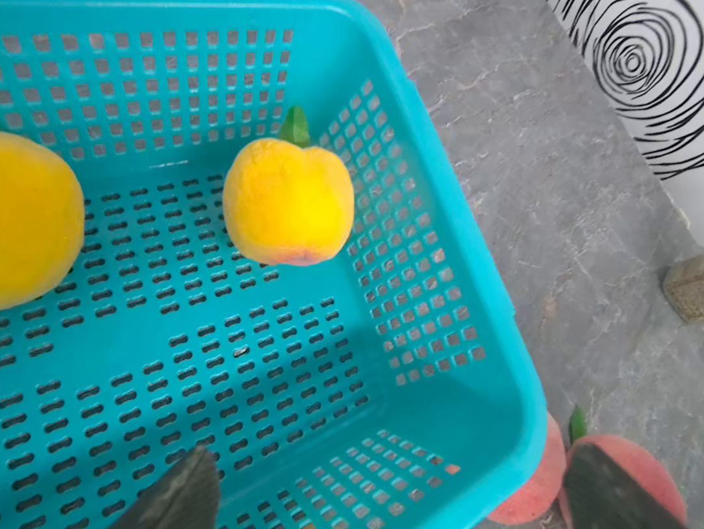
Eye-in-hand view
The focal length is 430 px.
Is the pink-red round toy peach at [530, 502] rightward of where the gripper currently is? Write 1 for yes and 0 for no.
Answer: 1
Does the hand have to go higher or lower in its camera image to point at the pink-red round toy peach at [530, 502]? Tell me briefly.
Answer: Down, toward the pink-red round toy peach at [530, 502].
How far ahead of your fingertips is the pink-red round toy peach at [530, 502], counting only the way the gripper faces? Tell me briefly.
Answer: Roughly 8.7cm.
